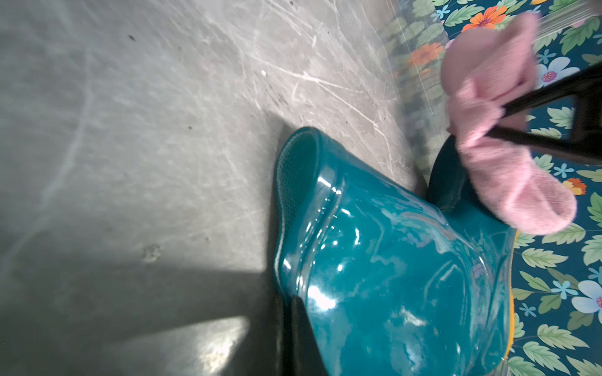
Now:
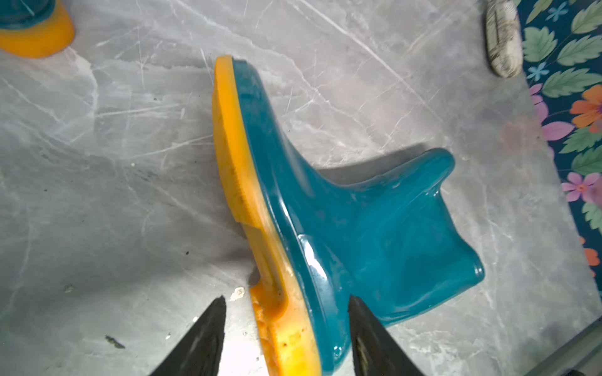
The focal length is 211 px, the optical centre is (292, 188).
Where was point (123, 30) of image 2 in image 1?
out of view
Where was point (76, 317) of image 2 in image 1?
[161, 318]
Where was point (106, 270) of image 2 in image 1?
[221, 230]
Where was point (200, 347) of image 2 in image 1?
on the gripper
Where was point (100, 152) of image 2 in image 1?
[231, 28]
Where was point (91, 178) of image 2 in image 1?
[214, 60]
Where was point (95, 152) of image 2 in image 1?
[224, 24]
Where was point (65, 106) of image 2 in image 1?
out of view
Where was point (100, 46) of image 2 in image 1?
out of view
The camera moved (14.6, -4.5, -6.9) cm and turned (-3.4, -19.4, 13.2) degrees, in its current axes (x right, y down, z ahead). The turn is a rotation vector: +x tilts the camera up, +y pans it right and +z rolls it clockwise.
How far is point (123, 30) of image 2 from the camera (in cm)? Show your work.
Same point in image 1: out of view, so can't triangulate
Estimated depth: about 19.5 cm
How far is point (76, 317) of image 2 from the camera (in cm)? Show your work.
Same point in image 1: (161, 318)
Lens distortion: small, but non-square pixels can throw off triangulation
Estimated depth: about 14.9 cm
